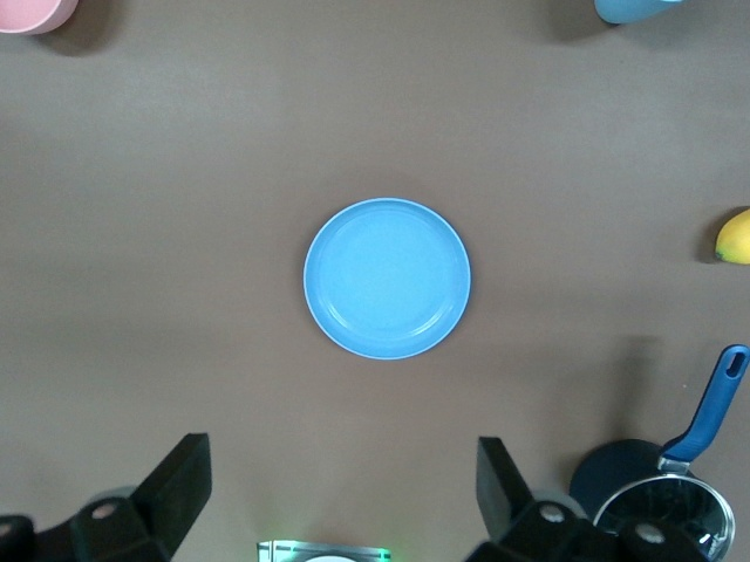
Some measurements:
the blue plate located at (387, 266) lateral displacement from the fingertips (cm; use signs: + is right) ... 2.6
Up/down to aim the gripper at the blue plate (camera frame) ... up
the blue plate distance along gripper axis (cm) ... 40.2
